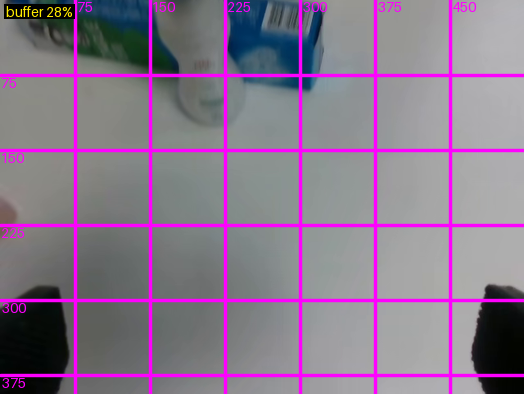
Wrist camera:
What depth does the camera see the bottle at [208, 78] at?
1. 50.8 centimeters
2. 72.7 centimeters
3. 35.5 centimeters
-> 3
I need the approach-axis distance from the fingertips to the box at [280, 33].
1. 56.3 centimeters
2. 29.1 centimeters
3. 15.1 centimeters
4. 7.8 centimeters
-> 2
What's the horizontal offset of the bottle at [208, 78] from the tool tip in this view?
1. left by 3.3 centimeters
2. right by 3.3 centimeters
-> 1
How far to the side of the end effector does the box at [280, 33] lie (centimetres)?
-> right by 1.8 centimeters
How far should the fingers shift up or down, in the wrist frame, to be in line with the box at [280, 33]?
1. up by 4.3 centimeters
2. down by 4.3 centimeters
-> 1
